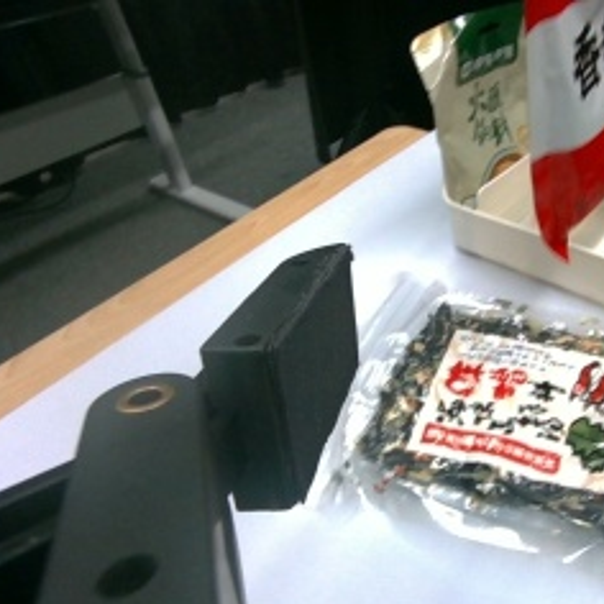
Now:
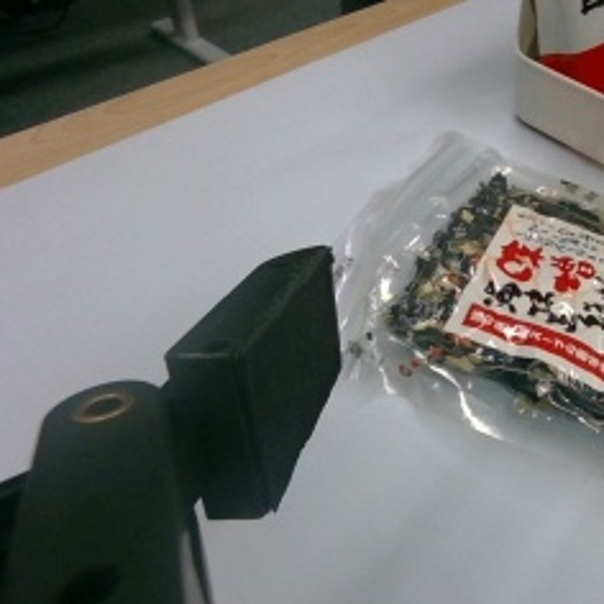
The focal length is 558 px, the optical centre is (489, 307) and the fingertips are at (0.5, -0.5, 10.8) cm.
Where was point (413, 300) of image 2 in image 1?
[380, 428]
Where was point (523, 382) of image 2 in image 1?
[472, 483]
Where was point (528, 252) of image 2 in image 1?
[471, 369]
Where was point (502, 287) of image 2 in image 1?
[451, 404]
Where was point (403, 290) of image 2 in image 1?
[371, 421]
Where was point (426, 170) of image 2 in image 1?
[383, 311]
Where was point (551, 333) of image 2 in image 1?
[493, 438]
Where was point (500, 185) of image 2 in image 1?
[445, 313]
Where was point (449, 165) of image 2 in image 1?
[402, 303]
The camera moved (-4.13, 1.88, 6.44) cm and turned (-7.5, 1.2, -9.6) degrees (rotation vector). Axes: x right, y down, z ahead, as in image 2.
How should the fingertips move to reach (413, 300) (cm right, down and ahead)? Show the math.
Match in image 1: (380, 428)
Lens distortion: small
With the camera's turn undone = (380, 428) rotated by (7.5, -1.2, 9.6) degrees = (357, 333)
Shift in x = 357 - 413 = -56 px
Pixels from centre = 357 - 489 = -132 px
Depth = (focal length × move right - pixels from centre × move ahead) / shift = (558 × (-4.13) - (-132) × 6.44) / (-56) = (-2304.54 - (-850.08)) / (-56) = -1454.46 / (-56) = 26.0 cm
Right of the camera = (x - centre x) × depth / focal length = (413 - 489) × 26.0 / 558 = -3.5 cm
Down from the camera = (y - centre y) × depth / focal length = (300 - 307) × 26.0 / 558 = -0.3 cm
Offset = (right, down, depth) - fingertips = (-3.5, -0.3, 26.0) - (0.5, -0.5, 10.8) = (-4.0, 0.2, 15.2) cm
Between the fingers? no
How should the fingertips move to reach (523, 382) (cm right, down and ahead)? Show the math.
Match in image 1: (472, 483)
Lens distortion: small
With the camera's turn undone = (472, 483) rotated by (7.5, -1.2, 9.6) degrees = (439, 400)
Shift in x = 439 - 523 = -84 px
Pixels from centre = 439 - 489 = -50 px
Depth = (focal length × move right - pixels from centre × move ahead) / shift = (558 × (-4.13) - (-50) × 6.44) / (-84) = (-2304.54 - (-322)) / (-84) = -1982.54 / (-84) = 23.6 cm
Right of the camera = (x - centre x) × depth / focal length = (523 - 489) × 23.6 / 558 = 1.4 cm
Down from the camera = (y - centre y) × depth / focal length = (382 - 307) × 23.6 / 558 = 3.2 cm
Offset = (right, down, depth) - fingertips = (1.4, 3.2, 23.6) - (0.5, -0.5, 10.8) = (0.9, 3.7, 12.8) cm
Between the fingers? no
